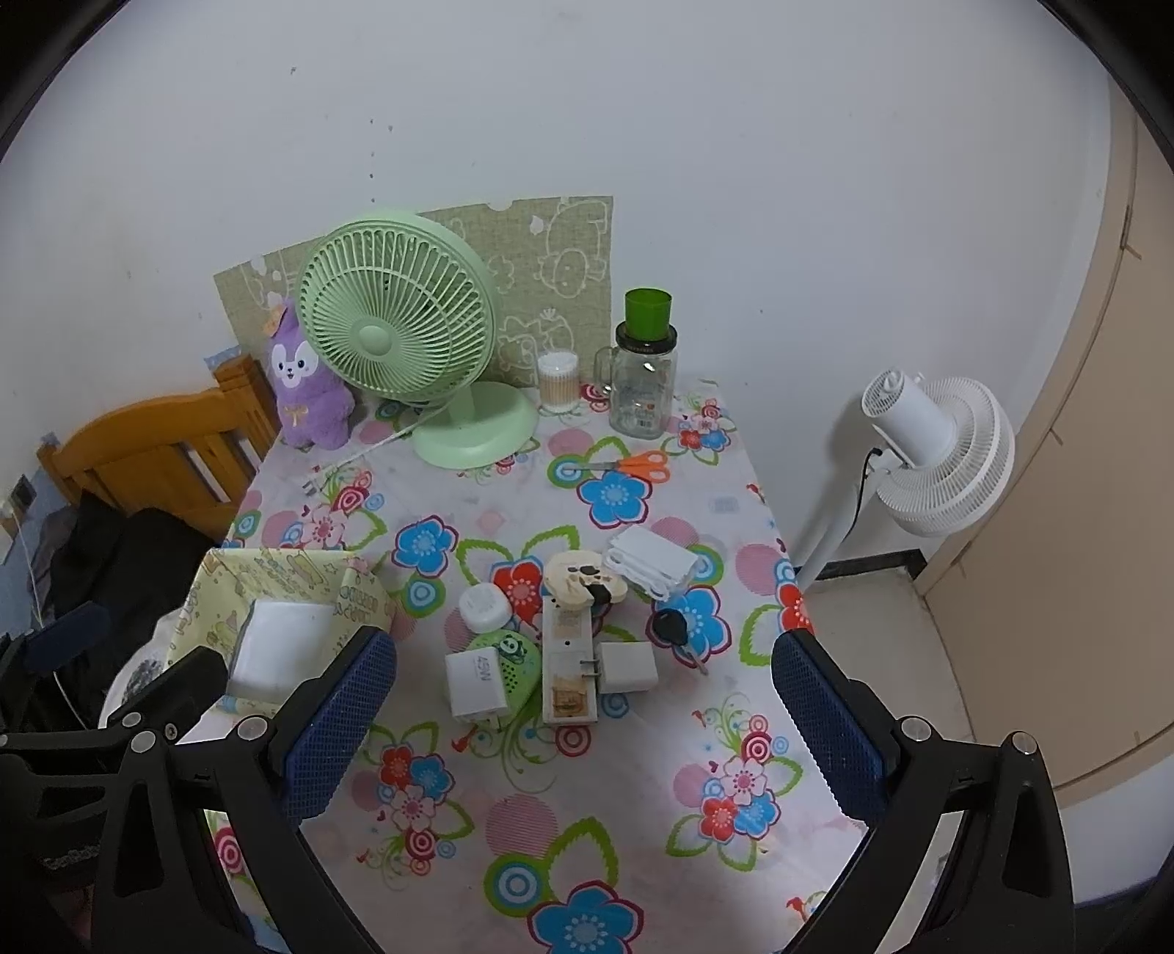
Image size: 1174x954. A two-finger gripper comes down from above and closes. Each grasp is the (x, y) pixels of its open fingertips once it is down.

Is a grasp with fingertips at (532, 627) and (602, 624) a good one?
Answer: Yes

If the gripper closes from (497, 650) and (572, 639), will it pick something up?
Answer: No

